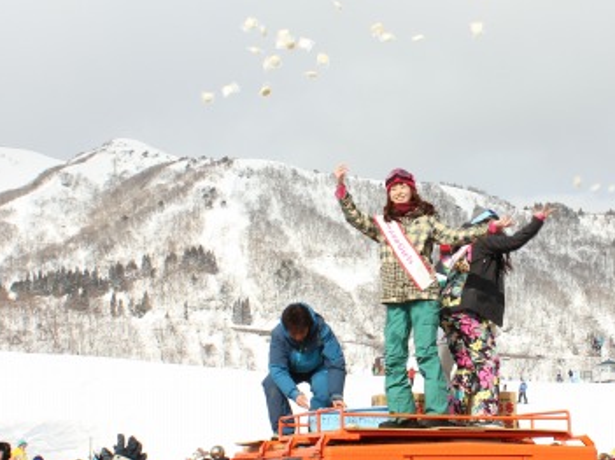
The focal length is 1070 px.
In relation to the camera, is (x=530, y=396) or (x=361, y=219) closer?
(x=361, y=219)

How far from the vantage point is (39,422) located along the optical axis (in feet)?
149

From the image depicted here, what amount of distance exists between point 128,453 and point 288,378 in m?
1.83

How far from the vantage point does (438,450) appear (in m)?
7.51

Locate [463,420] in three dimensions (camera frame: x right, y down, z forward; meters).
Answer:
(1.28, 1.57, 8.68)

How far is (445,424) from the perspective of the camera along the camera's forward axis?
9.45 metres

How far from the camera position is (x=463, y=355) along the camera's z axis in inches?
391

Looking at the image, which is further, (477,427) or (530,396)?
(530,396)

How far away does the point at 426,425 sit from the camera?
927cm

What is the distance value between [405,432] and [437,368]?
2.19 metres

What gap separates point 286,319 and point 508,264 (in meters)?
2.19

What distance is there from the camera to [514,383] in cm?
5354

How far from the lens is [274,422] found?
10.3 metres

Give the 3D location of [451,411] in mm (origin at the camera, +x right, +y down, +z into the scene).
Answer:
(1323, 1678, 9726)

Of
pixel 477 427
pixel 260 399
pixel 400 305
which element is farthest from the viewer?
pixel 260 399

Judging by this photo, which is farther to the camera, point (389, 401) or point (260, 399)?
point (260, 399)

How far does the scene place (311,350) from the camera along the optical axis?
1038cm

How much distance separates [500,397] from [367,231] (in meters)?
1.99

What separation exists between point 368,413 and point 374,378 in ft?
165

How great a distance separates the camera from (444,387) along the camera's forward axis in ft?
32.0

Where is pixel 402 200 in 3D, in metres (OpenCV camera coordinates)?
(0.89, -0.28, 9.99)

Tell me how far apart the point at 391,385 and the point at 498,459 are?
2.21 m

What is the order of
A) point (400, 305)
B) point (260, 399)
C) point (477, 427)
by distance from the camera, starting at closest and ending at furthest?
point (477, 427), point (400, 305), point (260, 399)
